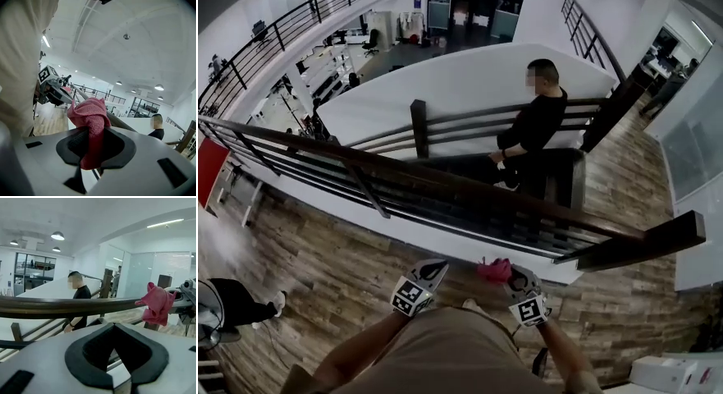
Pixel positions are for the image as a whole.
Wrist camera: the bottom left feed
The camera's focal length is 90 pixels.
The distance from the camera to the cloth at (158, 304) comes out to 0.5 ft.
From the lens, the surface at (97, 267) is about 10.1 ft away.
The surface at (164, 261) appears at a camera distance of 7.5 ft.
From the lens, the surface at (121, 313) is about 9.3 ft away.
distance from the cloth at (158, 304) to the surface at (175, 274) is roughly 10.0 ft
In this photo, of the surface at (40, 258) and the surface at (175, 274), the one closer to the camera is the surface at (175, 274).
